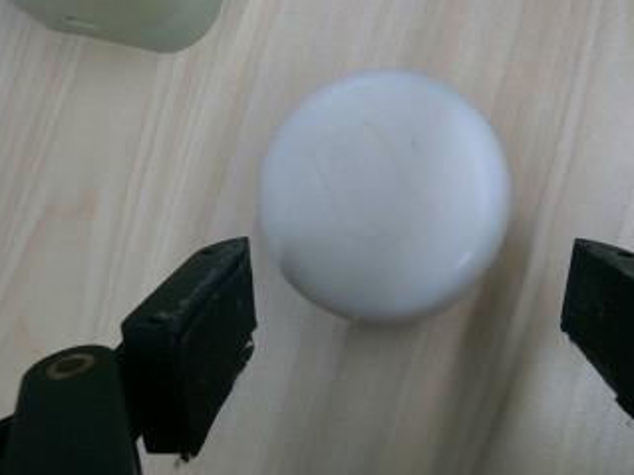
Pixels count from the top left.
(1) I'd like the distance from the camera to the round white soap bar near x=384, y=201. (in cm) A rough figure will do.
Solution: 10 cm
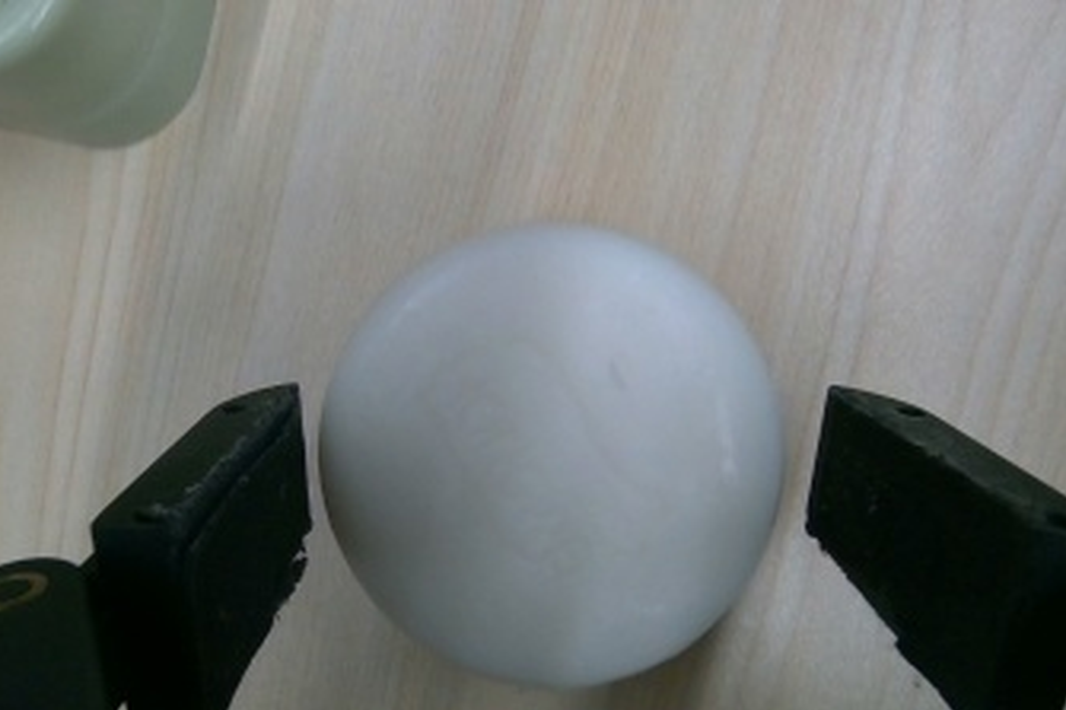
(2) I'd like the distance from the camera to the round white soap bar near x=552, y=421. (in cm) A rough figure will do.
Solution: 9 cm
